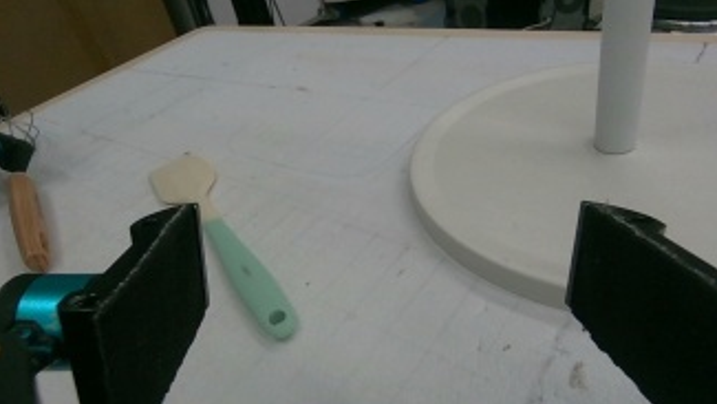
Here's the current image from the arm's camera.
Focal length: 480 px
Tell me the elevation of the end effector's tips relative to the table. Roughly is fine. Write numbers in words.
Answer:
nine centimetres
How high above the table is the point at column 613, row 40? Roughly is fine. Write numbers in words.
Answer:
seven centimetres
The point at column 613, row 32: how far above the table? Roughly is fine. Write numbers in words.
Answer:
seven centimetres
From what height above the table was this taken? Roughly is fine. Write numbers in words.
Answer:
sixteen centimetres
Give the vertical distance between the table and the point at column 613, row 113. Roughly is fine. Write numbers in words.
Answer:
three centimetres
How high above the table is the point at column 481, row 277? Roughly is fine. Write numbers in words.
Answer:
zero centimetres
